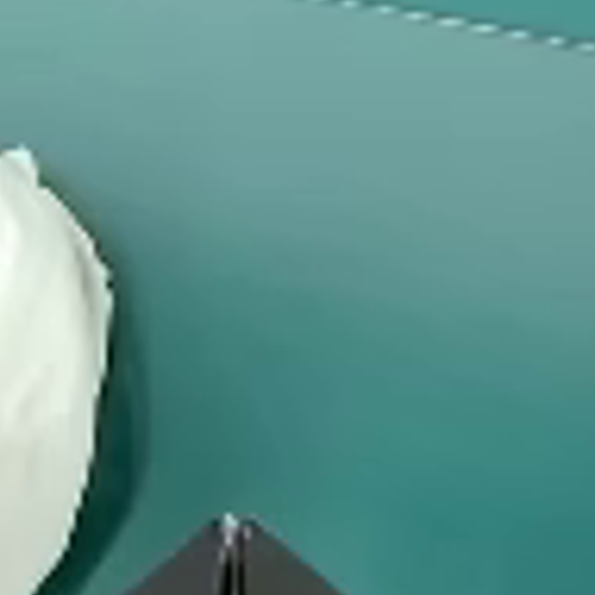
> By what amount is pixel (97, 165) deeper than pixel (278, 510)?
About 11 cm.
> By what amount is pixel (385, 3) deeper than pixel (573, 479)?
About 14 cm.
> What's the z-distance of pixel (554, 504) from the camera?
About 53 cm.
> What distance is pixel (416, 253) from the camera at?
Somewhere near 60 cm.
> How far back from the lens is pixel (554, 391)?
Around 55 cm.
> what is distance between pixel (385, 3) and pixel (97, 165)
It's about 15 cm.
